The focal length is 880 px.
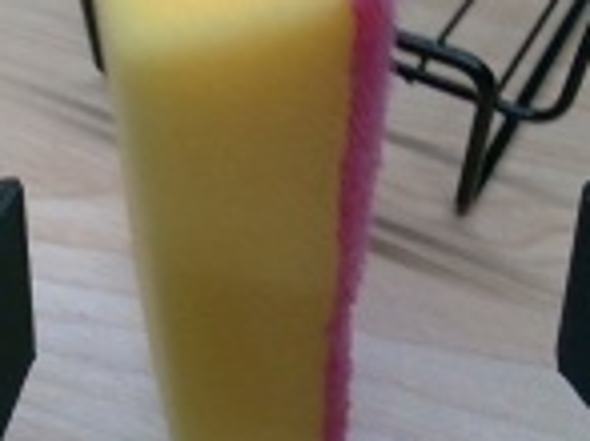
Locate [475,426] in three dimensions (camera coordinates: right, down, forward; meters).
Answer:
(0.035, 0.041, 0.176)

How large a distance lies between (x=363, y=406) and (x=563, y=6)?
0.504 ft

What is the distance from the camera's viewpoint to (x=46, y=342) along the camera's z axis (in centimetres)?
18.8

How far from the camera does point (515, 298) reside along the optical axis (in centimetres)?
19.7

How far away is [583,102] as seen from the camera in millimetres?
240

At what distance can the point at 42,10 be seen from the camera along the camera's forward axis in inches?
10.61

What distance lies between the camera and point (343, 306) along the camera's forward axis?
12.6cm

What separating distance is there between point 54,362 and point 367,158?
107 millimetres

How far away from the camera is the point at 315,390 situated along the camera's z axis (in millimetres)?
141

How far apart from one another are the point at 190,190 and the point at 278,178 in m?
0.010

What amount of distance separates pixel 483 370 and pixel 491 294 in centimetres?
2.0

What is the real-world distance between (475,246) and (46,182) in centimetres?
10.7

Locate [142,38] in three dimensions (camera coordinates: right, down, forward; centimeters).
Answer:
(-1.6, -1.8, 8.7)

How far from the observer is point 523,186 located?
0.720 feet

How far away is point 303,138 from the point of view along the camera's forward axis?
0.323 feet

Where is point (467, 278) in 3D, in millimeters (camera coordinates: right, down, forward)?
(38, 13, 201)

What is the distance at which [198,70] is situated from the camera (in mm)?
89
